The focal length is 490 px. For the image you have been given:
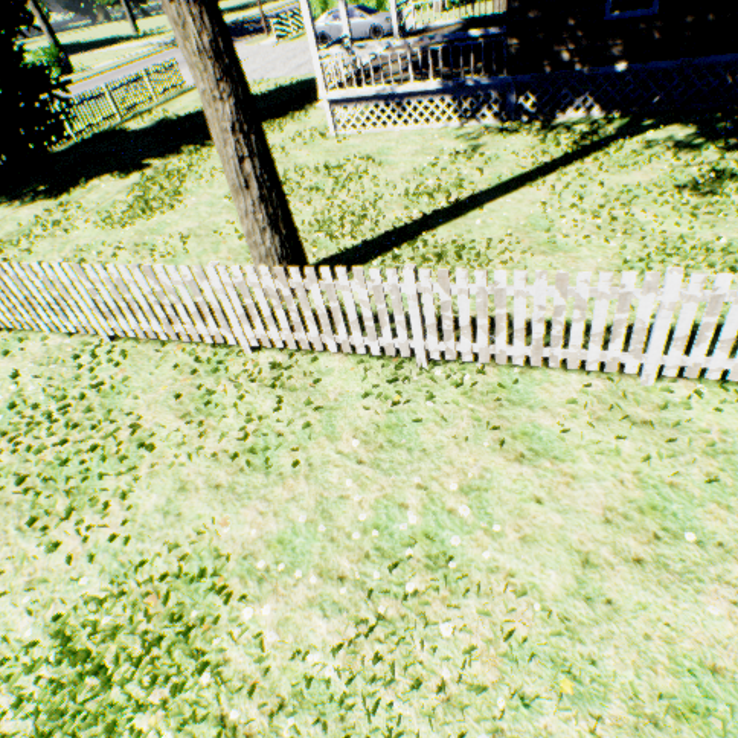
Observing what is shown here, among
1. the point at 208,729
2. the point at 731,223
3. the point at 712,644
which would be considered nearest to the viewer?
the point at 712,644

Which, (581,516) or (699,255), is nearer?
(581,516)

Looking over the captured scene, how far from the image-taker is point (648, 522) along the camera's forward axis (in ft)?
13.3

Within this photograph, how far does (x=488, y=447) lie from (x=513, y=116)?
34.6 feet

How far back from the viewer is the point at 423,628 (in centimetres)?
378

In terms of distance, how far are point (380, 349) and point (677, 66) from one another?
10.4 metres

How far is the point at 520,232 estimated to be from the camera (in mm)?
8073

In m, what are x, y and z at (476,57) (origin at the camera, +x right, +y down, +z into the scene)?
(3.20, -9.22, 14.21)

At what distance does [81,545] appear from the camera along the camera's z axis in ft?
16.4

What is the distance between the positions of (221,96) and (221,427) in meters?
4.00

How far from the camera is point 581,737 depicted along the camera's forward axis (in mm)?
3077

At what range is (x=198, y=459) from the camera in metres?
5.56

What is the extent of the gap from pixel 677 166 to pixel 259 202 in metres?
7.74

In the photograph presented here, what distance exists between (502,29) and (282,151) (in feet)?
20.6

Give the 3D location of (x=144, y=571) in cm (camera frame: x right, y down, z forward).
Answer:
(-207, 187, 464)

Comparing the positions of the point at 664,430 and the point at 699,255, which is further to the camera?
the point at 699,255

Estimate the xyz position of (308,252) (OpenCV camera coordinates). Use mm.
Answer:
(-1070, -2112, 8869)

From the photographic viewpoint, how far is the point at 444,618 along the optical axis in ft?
12.5

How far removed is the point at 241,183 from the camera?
6649 mm

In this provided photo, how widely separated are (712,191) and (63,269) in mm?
10082

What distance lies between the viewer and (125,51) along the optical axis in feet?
143

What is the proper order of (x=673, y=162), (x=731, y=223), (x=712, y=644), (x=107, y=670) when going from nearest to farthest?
(x=712, y=644)
(x=107, y=670)
(x=731, y=223)
(x=673, y=162)

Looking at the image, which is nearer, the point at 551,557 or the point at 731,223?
the point at 551,557
